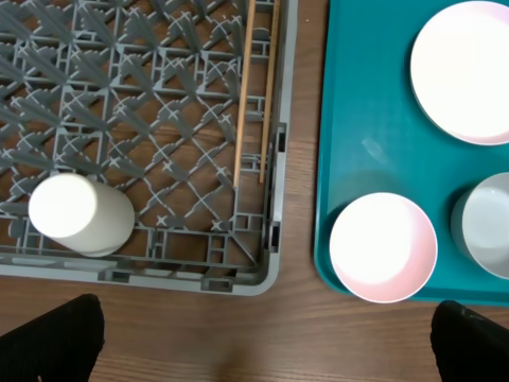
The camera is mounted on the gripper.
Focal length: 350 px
longest extent of the small white cup:
9.7 cm
the table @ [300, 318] depth value:
41.4 cm
the small white cup_width:
6.6 cm
camera-to-small white cup distance:
28.8 cm
